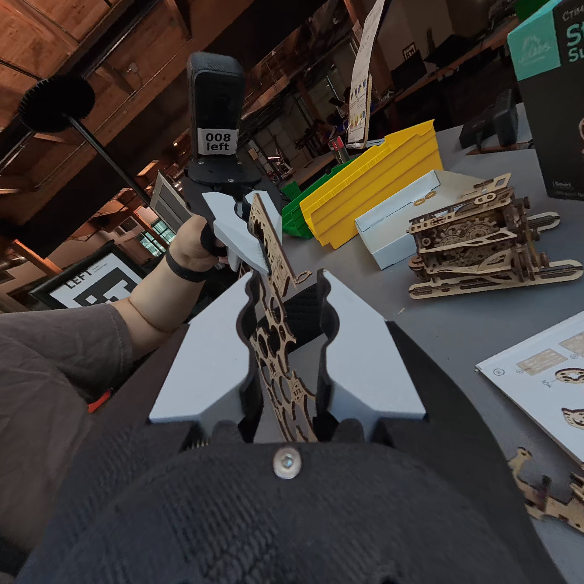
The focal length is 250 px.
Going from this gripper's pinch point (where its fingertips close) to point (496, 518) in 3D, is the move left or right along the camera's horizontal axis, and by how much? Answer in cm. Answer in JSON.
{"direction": "right", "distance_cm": 4.0}

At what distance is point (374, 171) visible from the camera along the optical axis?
1.568 feet

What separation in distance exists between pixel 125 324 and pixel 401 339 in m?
0.423

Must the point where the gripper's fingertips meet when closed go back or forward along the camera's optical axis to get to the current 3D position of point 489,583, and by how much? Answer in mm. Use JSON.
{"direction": "back", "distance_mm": 117}

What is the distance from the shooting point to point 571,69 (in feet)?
0.627

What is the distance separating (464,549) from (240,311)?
0.274 ft

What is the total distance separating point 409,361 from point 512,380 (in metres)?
0.155

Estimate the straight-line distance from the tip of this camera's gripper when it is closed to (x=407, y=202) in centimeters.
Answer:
44.2

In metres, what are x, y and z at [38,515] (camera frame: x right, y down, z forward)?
(-0.201, 0.178, 0.195)

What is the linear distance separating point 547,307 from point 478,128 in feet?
1.612

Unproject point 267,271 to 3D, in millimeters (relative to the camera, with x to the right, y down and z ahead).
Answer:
(-18, -15, 184)

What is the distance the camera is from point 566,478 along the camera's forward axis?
12.9 cm

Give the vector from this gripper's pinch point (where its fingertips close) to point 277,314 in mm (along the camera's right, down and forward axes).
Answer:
(-24, 53, 291)

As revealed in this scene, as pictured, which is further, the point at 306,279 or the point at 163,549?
the point at 306,279

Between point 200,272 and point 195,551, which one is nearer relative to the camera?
point 195,551

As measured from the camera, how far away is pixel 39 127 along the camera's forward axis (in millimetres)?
1365

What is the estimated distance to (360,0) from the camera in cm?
388.7

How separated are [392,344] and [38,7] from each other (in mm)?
4506

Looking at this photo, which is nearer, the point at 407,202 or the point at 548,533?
the point at 548,533

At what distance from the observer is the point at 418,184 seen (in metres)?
0.470

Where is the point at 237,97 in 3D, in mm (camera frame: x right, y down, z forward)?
(-47, -168, 211)

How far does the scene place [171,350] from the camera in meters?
0.082

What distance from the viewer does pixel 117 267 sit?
75.2 centimetres

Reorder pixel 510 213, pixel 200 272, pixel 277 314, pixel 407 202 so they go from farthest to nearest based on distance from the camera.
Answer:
pixel 407 202 → pixel 277 314 → pixel 200 272 → pixel 510 213

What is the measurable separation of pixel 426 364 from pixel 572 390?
0.149 metres

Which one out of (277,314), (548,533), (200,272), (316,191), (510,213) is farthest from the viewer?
(316,191)

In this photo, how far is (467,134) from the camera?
0.512 meters
